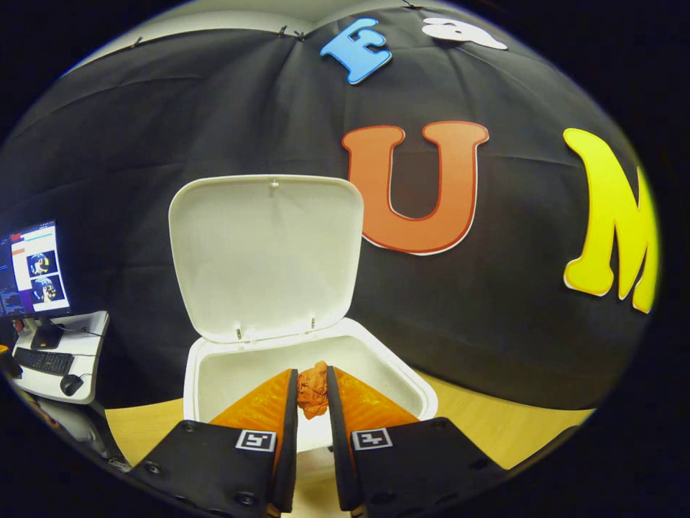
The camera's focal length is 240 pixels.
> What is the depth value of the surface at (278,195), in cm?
That's 20.2 centimetres.
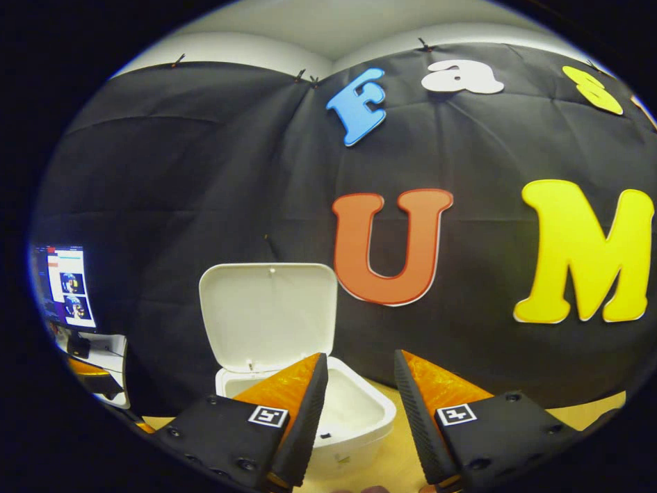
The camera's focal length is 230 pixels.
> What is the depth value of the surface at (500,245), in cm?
That's 33.7 centimetres.
